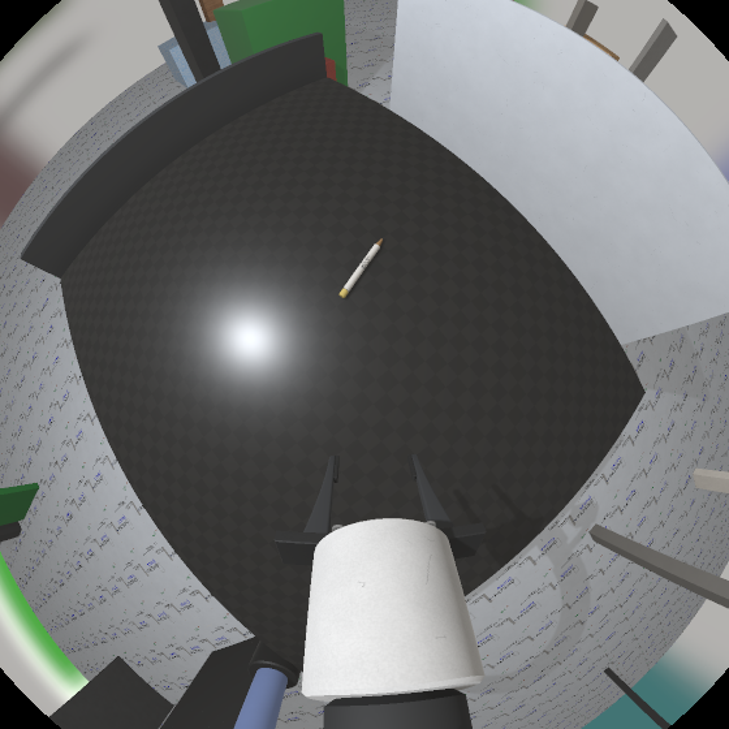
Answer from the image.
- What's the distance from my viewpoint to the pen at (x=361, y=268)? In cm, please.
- ~37.9 centimeters
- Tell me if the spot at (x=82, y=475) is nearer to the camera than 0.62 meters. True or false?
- false
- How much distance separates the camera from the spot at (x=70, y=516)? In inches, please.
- ~39.3 inches
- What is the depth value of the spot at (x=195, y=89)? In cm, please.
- ~32.5 centimeters
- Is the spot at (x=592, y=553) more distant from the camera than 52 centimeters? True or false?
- true
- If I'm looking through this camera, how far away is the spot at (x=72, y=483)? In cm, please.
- ~103.0 centimeters
